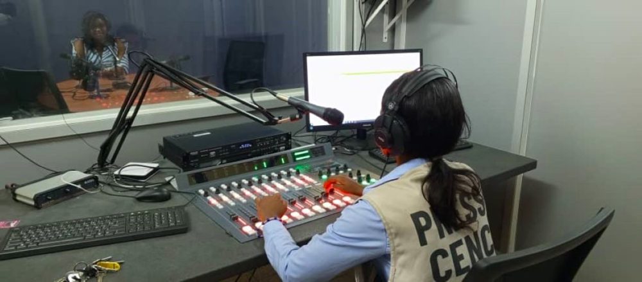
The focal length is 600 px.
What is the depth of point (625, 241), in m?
2.078
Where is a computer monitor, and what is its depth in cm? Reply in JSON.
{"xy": [353, 84], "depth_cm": 221.0}
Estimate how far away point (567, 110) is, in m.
2.138
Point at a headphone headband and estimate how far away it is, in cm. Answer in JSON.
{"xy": [395, 123], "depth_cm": 136.7}
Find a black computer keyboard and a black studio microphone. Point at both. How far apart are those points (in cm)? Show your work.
Black computer keyboard: at (392, 160), depth ~ 208.1 cm
Black studio microphone: at (314, 109), depth ~ 163.2 cm
Gap in the image plane ~ 30.5 cm
Depth gap = 208.1 - 163.2 = 44.9 cm
Distance = sqrt(gap in the image plane**2 + depth gap**2) = sqrt(30.5**2 + 44.9**2) = 54.3 cm
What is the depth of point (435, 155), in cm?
139.8
